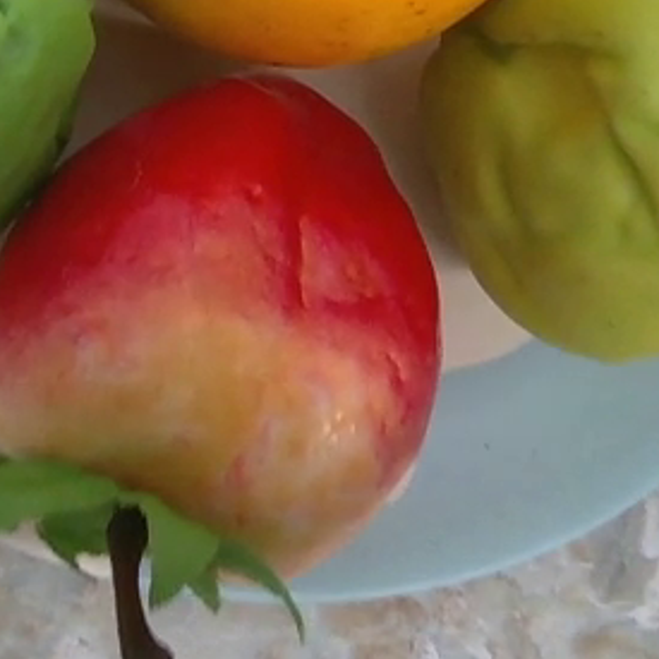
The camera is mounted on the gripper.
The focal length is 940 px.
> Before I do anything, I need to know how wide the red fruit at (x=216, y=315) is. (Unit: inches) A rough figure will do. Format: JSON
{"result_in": 2}
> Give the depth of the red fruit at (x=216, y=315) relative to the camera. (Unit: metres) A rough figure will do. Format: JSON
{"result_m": 0.10}
